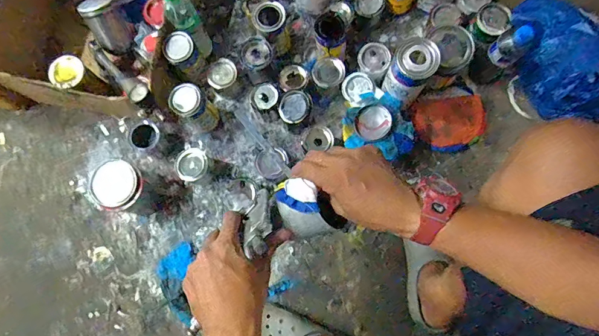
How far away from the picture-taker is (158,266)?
857 mm

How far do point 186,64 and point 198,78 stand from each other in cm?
4.0

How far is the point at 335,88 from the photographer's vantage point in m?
0.84

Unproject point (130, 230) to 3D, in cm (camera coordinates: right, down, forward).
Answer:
(-39.6, 14.7, 87.8)

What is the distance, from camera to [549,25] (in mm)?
730

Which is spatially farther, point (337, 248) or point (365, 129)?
point (337, 248)

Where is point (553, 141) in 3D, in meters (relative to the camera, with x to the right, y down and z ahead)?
(0.596, -0.061, 0.873)

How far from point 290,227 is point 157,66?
1.770 feet

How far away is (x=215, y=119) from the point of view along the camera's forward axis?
0.90m

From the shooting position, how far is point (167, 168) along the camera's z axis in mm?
896

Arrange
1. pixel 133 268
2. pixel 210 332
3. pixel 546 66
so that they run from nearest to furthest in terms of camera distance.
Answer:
pixel 210 332, pixel 546 66, pixel 133 268

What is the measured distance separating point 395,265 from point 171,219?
52.4 centimetres

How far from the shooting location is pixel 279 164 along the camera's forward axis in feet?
2.69

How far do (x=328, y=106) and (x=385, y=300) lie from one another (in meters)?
0.45

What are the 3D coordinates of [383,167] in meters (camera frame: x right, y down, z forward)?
(0.099, 0.000, 0.438)

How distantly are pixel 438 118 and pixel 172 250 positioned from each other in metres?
0.68

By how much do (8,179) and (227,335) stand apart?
839 mm

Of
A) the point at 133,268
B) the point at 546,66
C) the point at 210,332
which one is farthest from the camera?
the point at 133,268

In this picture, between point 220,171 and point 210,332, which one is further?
point 220,171

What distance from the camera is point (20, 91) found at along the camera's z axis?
912 millimetres

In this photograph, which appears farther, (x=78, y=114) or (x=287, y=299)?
(x=78, y=114)

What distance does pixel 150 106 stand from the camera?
0.75m

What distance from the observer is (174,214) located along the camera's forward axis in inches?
34.63
